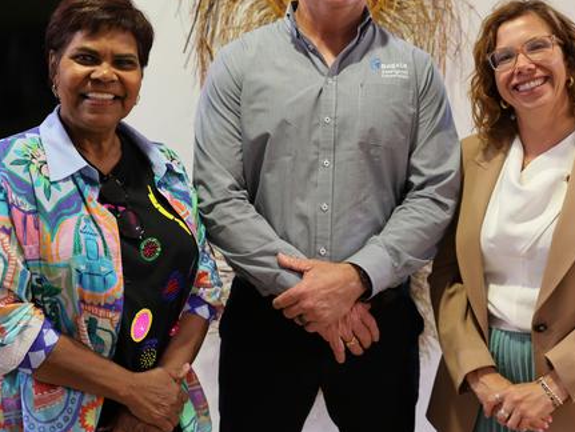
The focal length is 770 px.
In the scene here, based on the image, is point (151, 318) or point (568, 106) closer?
point (151, 318)

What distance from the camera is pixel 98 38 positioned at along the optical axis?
1.36 m

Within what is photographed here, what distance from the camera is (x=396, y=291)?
6.09 feet

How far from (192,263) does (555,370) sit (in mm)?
762

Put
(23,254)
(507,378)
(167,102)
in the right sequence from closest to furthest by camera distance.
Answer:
(23,254) → (507,378) → (167,102)

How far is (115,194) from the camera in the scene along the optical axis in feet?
4.54

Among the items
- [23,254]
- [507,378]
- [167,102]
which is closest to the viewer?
[23,254]

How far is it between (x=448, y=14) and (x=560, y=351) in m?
1.39

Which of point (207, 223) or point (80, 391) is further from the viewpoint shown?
point (207, 223)

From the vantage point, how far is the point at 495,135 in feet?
5.81

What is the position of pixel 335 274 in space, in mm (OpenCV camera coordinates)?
(105, 127, 1688)

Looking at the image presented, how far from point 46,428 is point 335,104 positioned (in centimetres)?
93

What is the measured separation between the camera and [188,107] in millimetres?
2577

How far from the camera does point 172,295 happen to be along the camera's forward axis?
1.46 metres

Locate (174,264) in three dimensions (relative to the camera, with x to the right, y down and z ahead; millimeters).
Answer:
(-211, 90, 1429)

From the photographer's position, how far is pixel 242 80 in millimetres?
1810

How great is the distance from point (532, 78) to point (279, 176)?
0.60 metres

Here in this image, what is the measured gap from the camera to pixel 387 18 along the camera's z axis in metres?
2.58

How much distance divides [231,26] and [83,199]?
137cm

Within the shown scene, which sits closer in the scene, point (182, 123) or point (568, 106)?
point (568, 106)

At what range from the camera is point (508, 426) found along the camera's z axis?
1.61 m

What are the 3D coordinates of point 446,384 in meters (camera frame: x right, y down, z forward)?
(0.37, 0.39, 1.79)

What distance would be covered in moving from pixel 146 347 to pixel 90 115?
442mm
